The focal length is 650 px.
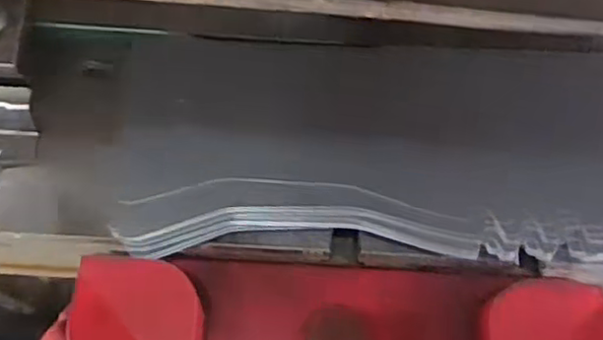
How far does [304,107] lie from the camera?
72.4 centimetres

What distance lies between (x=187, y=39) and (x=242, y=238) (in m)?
0.23

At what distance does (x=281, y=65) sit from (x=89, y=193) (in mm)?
258

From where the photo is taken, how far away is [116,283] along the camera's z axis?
2.030 feet

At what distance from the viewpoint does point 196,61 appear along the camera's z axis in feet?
2.36

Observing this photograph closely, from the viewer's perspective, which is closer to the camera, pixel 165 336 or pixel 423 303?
pixel 165 336

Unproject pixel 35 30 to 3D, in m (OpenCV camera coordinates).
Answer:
(-0.285, -0.149, 0.706)

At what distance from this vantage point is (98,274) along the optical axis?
618 millimetres

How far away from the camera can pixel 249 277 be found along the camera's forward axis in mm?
702

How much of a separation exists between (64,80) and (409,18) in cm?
38.0

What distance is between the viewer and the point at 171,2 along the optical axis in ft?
2.32

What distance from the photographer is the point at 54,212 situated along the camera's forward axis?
71.9 centimetres

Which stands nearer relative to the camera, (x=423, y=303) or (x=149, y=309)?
(x=149, y=309)

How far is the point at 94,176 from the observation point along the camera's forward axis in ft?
2.39

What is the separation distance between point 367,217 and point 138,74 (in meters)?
0.29

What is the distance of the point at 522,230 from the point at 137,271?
1.237ft

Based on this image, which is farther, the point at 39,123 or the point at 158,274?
the point at 39,123

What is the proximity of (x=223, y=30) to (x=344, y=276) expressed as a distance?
0.976ft

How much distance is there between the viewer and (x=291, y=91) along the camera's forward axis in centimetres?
72.0

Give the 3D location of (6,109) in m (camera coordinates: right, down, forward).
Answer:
(-0.320, -0.065, 0.705)

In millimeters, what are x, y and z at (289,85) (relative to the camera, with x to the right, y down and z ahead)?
(-14, -92, 719)
